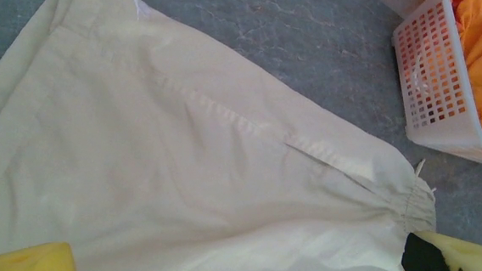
find the forward offset of the white basket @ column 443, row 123 from the fingertips along the tool axis
Use metres.
Around 0.325 meters
How much lateral travel brings the tool tip in line with the white basket, in metres?
Right: 0.268 meters
